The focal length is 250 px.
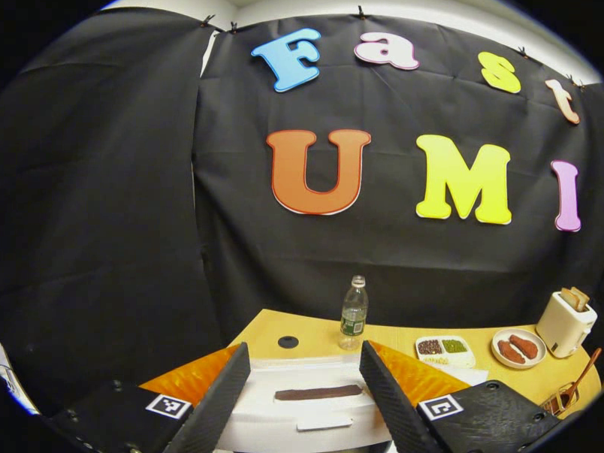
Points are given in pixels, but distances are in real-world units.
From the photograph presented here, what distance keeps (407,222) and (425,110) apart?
42.8 centimetres

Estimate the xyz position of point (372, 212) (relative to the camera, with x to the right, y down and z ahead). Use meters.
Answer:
(0.207, -0.048, 0.688)

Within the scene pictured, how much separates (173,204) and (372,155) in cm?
63.8

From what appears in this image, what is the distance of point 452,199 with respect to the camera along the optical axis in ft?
2.052

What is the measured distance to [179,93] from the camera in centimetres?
61.5

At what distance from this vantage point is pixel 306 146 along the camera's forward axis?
0.709 m

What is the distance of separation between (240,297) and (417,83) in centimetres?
107.2

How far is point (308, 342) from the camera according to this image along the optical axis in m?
0.552

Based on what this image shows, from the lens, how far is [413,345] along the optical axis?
19.61 inches

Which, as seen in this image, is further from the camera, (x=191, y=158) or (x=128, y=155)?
(x=191, y=158)

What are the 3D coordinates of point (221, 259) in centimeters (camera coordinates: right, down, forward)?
(-29.3, 13.0, 82.0)

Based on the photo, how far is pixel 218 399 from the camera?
77 mm

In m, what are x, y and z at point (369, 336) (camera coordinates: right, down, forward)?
(0.180, 0.336, 0.566)

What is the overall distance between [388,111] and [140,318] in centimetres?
107.7

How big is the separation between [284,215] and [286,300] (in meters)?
0.323

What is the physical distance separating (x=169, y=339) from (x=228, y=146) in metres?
0.787

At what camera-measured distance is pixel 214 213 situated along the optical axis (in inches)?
31.38

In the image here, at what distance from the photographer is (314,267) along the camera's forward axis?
739 millimetres

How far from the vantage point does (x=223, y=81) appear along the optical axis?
0.703 metres

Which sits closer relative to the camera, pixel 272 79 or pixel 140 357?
pixel 140 357
